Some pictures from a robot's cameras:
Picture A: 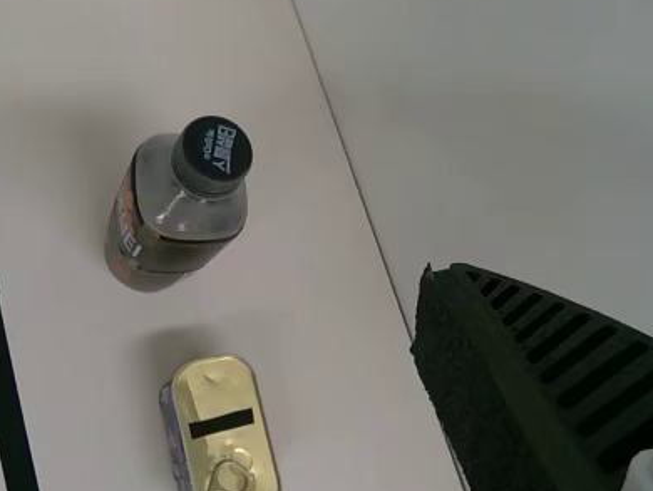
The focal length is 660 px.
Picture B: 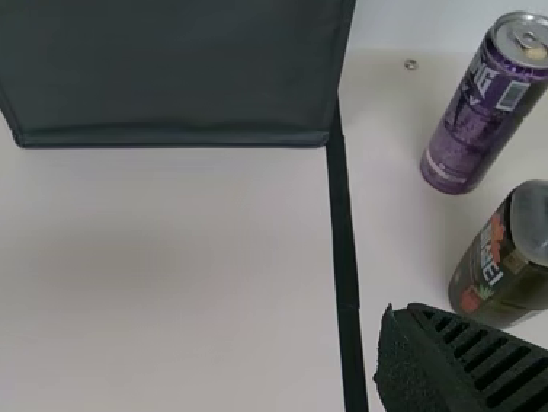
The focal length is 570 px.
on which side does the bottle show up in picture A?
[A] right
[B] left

[B]

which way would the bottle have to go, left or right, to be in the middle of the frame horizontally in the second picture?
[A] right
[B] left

[B]

